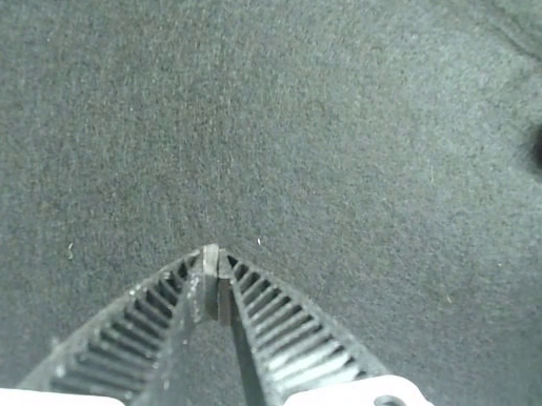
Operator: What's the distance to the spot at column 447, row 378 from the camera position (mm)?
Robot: About 142 millimeters.
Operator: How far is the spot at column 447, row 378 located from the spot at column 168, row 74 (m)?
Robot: About 0.126 meters.
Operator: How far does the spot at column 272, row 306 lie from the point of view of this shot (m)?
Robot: About 0.100 meters.
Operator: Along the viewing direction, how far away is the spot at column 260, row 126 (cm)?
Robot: About 15.4 centimeters.
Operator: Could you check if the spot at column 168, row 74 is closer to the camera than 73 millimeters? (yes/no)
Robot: No.
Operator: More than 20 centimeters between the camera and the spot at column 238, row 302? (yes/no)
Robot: No.
